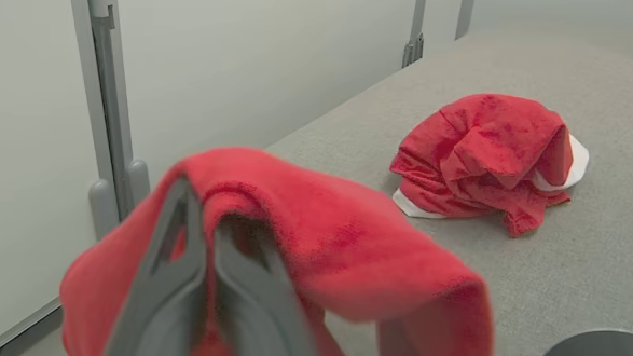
<question>Depth to pixel column 85, row 36, please. In m, please. Round it.</question>
<answer>0.68 metres</answer>
<question>Which one is deeper in the image, pixel column 627, row 48 or pixel column 261, row 218?</question>
<answer>pixel column 627, row 48</answer>
<question>What is the depth value of pixel column 537, row 70 in m? Round it.</question>
<answer>0.90 metres</answer>
<question>which of pixel column 597, row 210 and pixel column 549, row 7 does the camera see from farther away</question>
<answer>pixel column 549, row 7</answer>
<question>please estimate depth for pixel column 383, row 262
In m, please. Round it.</question>
<answer>0.09 metres</answer>
<question>How far from pixel column 537, row 70 is pixel column 627, row 48 in m? Round it.</question>
<answer>0.29 metres</answer>
<question>Could you tell me how far apart pixel column 85, row 36 and pixel column 261, row 218 really are in m? Round it.</question>
<answer>0.69 metres</answer>
